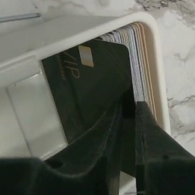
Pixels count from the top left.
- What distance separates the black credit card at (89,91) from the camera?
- 0.168 m
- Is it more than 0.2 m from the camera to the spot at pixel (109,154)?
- Nope
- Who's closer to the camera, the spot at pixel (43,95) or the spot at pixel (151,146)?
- The spot at pixel (151,146)
